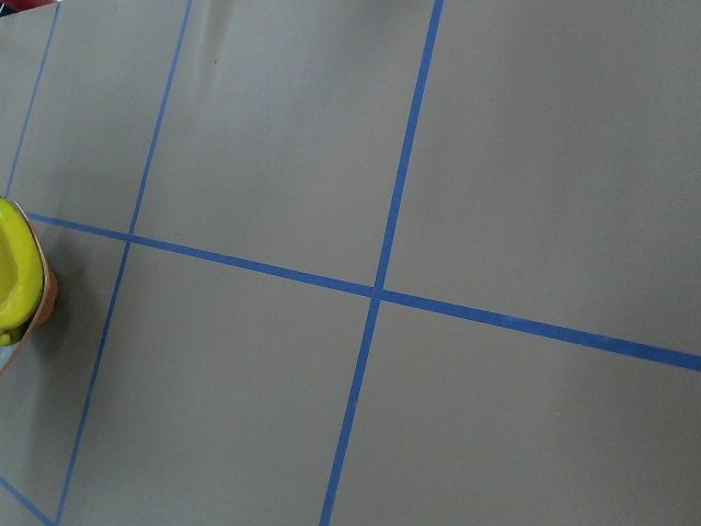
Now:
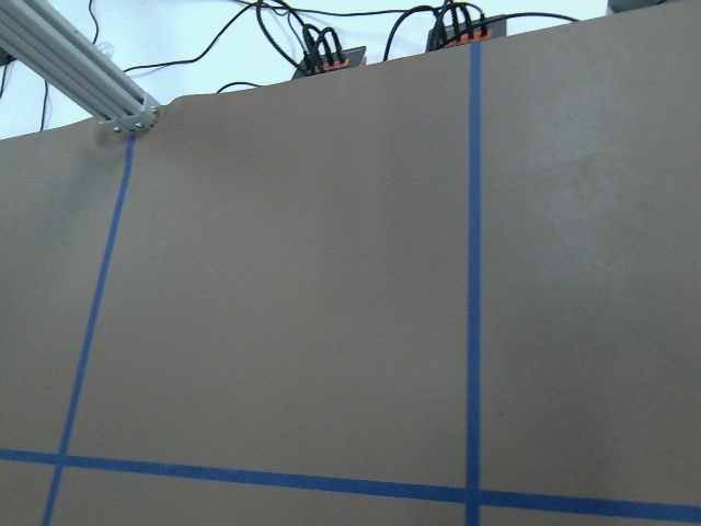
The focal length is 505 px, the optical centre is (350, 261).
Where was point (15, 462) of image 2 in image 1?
[325, 288]
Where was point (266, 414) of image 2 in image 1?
[658, 281]
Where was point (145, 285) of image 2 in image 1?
[480, 113]
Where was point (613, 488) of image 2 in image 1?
out of view
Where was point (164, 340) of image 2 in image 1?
[507, 179]
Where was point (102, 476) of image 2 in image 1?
[427, 316]
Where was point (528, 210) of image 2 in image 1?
out of view
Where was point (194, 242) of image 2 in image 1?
[552, 63]
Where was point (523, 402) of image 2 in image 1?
out of view
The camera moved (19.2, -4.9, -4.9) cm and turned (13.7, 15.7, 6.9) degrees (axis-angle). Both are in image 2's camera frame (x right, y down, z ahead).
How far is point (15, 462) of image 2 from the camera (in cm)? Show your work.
Match in image 1: (325, 288)
Lens distortion: small
With the camera's turn undone = (325, 288) rotated by (-13.7, -15.7, -6.9) degrees = (188, 431)
Disparity in x = 188 - 15 = 173 px
Pixels from centre = 188 - 350 = -162 px
Depth = (focal length * move right - pixels from centre * move ahead) / disparity = (505 * 19.2 - (-162) * (-4.9)) / 173 = (9696 - 793.8) / 173 = 8902.2 / 173 = 51.5 cm
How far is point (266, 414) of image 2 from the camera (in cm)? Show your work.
Match in image 1: (658, 281)
Lens distortion: small
With the camera's turn undone = (658, 281) rotated by (-13.7, -15.7, -6.9) degrees = (504, 370)
Disparity in x = 504 - 266 = 238 px
Pixels from centre = 504 - 350 = 154 px
Depth = (focal length * move right - pixels from centre * move ahead) / disparity = (505 * 19.2 - 154 * (-4.9)) / 238 = (9696 - (-754.6)) / 238 = 10450.6 / 238 = 43.9 cm
